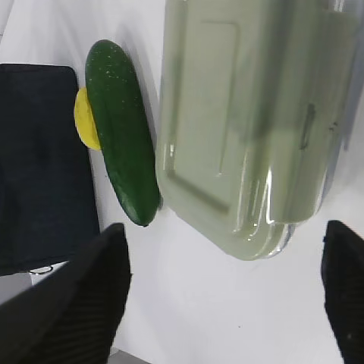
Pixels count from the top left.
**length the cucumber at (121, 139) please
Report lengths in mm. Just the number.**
173

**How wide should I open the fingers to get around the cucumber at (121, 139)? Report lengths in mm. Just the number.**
43

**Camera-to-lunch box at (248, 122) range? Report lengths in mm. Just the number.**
156

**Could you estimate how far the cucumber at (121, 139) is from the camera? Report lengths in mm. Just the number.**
319

